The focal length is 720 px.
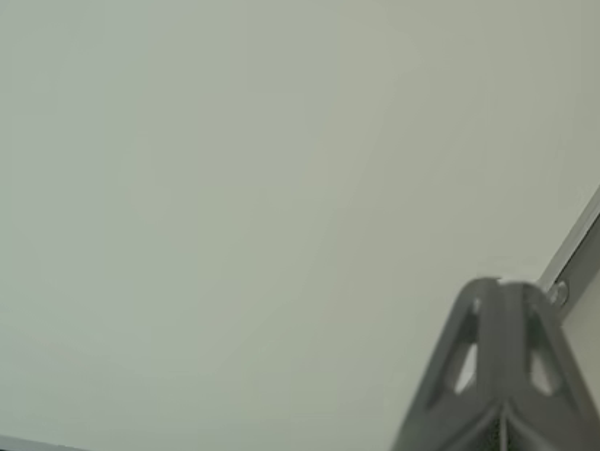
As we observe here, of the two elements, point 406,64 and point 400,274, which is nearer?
point 406,64

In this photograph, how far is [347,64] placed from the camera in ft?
2.42

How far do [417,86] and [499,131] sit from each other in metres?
0.10

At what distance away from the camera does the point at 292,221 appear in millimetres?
831

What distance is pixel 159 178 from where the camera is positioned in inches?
32.06

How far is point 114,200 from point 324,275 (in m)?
0.24

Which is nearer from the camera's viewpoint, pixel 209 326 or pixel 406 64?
pixel 406 64

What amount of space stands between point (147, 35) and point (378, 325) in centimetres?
41.5

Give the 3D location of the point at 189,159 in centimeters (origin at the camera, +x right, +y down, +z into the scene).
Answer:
(-11.0, -6.8, 80.1)

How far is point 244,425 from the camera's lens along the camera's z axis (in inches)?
39.20

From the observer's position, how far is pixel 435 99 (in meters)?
0.75

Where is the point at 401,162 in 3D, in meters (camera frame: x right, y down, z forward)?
(0.111, -0.071, 0.784)

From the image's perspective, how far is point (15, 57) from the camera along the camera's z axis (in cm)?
74.9

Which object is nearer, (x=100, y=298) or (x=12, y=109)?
(x=12, y=109)

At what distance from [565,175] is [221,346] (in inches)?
18.70

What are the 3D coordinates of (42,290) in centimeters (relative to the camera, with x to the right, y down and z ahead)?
(-28.5, 7.6, 89.0)

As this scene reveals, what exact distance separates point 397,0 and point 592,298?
0.45m

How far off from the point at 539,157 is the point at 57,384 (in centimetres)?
66.0

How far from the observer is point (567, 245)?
2.700 feet

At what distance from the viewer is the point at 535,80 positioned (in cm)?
72.6

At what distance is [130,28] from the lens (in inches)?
28.94
